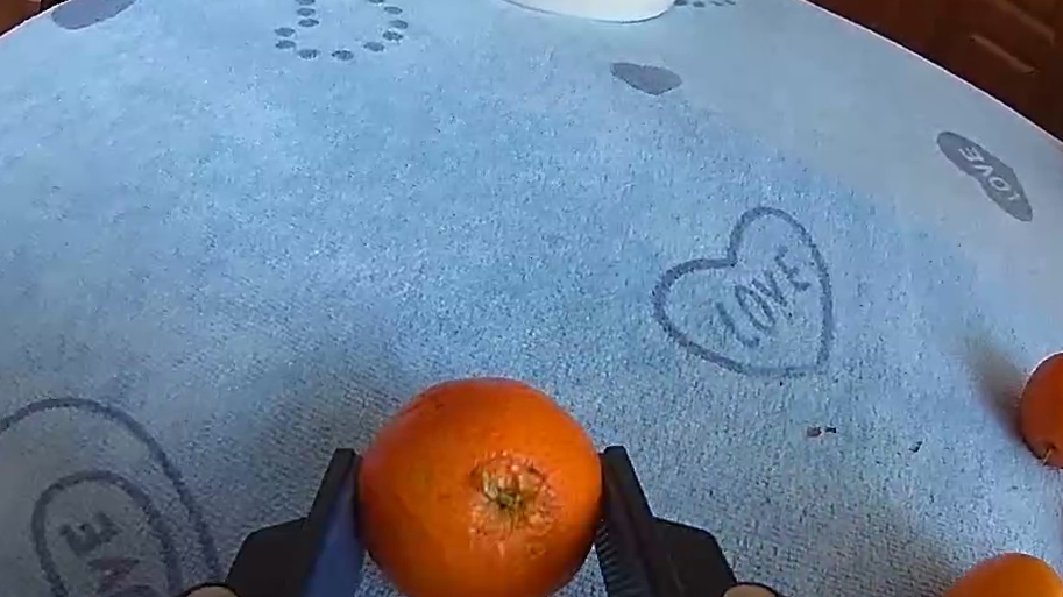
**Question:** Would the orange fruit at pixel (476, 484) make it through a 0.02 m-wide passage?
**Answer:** No.

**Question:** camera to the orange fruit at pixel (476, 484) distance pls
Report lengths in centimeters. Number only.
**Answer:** 9.7

